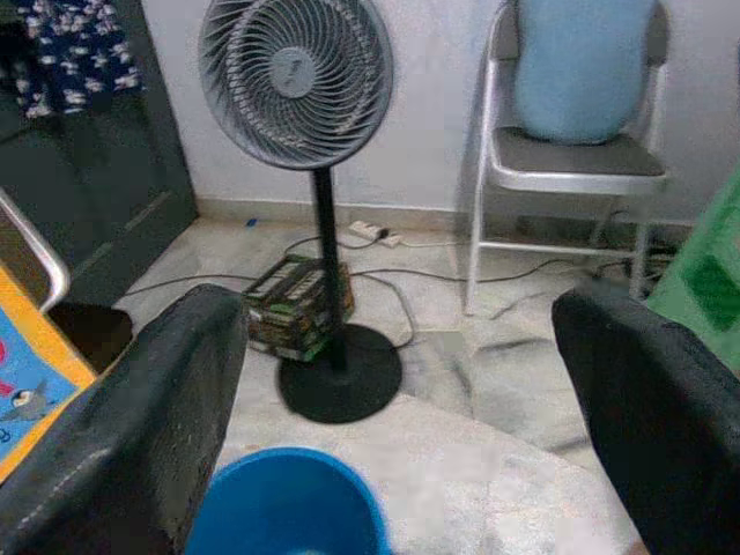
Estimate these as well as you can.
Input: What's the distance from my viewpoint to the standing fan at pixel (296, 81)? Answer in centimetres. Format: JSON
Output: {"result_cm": 60.2}
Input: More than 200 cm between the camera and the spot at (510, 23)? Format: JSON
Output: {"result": false}
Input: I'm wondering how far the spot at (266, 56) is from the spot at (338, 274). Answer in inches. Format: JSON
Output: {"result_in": 16.4}
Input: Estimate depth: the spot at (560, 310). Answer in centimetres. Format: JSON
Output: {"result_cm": 10.0}
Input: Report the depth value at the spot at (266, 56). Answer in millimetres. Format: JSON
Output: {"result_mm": 599}
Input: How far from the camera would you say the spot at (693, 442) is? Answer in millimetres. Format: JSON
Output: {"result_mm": 63}
